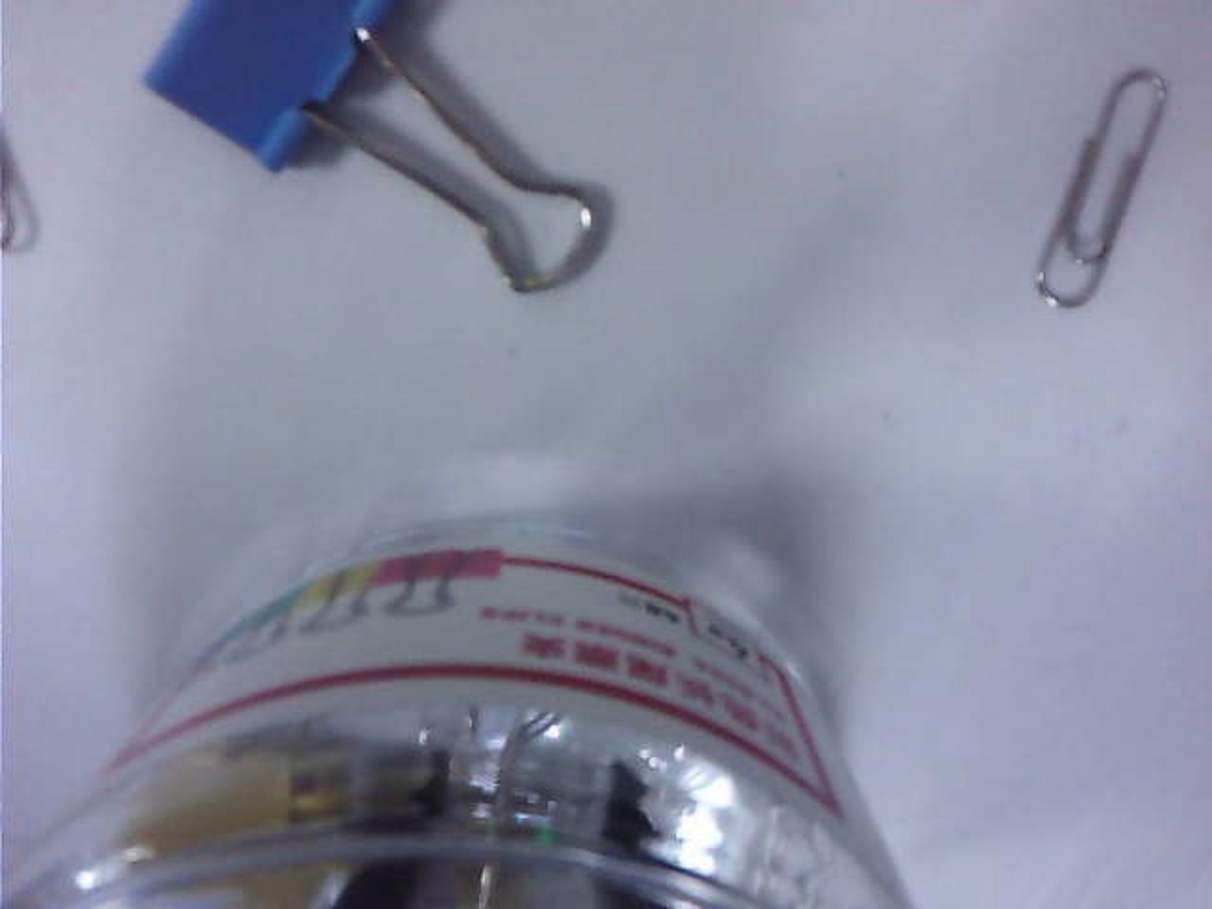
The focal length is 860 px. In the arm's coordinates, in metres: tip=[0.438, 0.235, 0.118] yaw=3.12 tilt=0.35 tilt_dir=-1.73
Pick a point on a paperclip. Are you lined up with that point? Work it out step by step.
Paperclip: pixel (1087, 250)
Going straight down, the gripper lands at: (536, 787)
Offset right in the image ≈ 0.067 m
Offset up in the image ≈ 0.060 m
Image right, in the arm's axes = (cos(yaw), sin(yaw)) = (cos(3.12), sin(3.12)) = (-1.000, 0.022)
Image up, in the arm's axes = (-sin(yaw), cos(yaw)) = (-0.022, -1.000)
Move = offset right · image right + offset up · image up = 0.067 · (-1.000, 0.022) + 0.060 · (-0.022, -1.000) = (-0.068, -0.059) m
Goal = tip + move = (0.438, 0.235) + (-0.068, -0.059) = (0.370, 0.176) m
Length of the move = √((-0.068)² + (-0.059)²) = 0.090 m
Lined up (within 0.02 m)? 0.090 ≥ 0.02, so no
